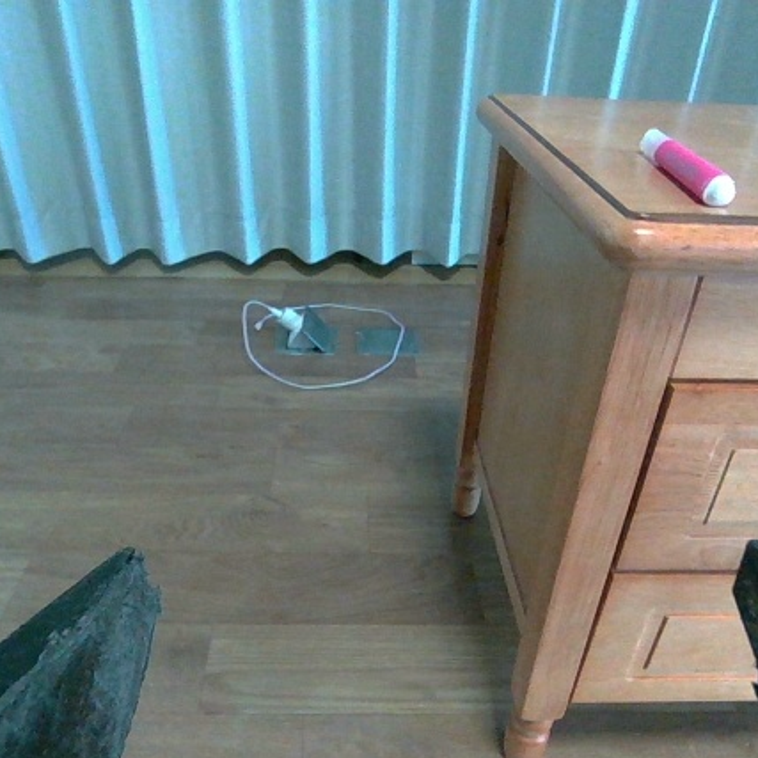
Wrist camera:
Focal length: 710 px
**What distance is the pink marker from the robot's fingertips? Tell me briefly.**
Something like 35.1 centimetres.

